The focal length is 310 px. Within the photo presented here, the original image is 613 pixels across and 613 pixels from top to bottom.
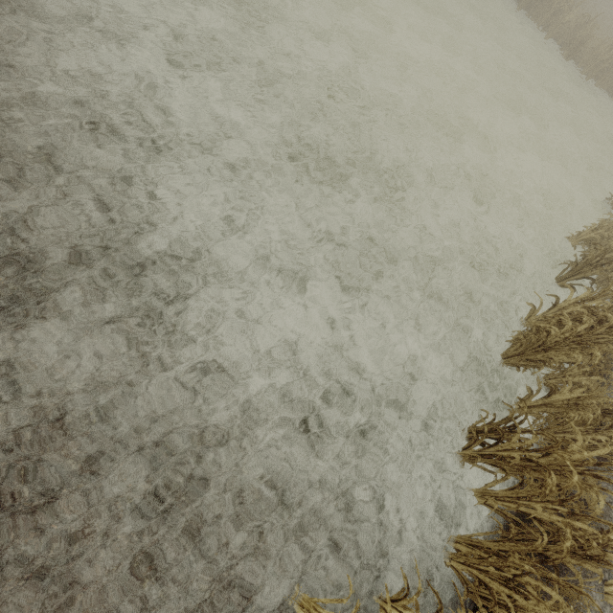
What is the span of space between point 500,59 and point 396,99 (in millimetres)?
10346

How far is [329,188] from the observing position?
19.7 ft

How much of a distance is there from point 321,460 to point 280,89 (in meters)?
7.16

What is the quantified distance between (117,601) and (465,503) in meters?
4.34

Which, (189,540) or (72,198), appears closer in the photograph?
(189,540)

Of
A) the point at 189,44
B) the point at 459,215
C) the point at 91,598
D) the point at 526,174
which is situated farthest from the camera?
the point at 526,174

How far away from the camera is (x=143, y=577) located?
283 cm

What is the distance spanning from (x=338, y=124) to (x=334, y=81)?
156 centimetres

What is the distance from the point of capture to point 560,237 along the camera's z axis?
933cm

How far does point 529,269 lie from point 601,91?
1948 cm

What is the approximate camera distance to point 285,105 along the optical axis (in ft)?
21.1

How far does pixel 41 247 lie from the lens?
3.55 meters

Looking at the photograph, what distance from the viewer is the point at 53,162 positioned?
3.98 metres

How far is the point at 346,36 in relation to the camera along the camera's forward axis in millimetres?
8844

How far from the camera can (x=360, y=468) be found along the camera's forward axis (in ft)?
13.3

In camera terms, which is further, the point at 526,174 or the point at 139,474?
the point at 526,174

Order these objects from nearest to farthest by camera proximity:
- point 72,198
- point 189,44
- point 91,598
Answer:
point 91,598 < point 72,198 < point 189,44

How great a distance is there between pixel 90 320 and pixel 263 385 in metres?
2.14

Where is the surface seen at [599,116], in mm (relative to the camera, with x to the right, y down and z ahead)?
(15797, -10264, 16547)

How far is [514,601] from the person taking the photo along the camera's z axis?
315 cm

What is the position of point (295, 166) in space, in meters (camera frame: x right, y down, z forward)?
(-0.21, -2.68, 5.85)

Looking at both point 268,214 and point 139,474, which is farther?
point 268,214

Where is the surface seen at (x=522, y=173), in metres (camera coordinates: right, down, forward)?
(7.14, -4.39, 10.13)
